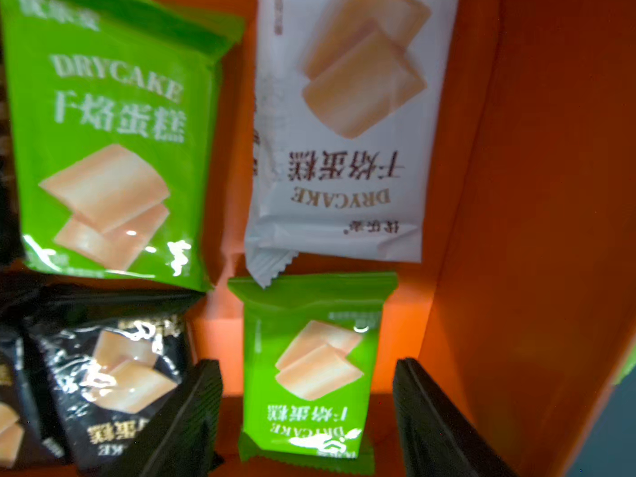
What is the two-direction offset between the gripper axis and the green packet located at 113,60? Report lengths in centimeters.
4.8 cm to the left; 8.6 cm up.

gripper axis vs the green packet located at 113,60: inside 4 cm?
No.

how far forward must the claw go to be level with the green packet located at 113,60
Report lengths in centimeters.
About 1.5 cm.

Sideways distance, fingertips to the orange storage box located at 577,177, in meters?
0.053 m to the right.

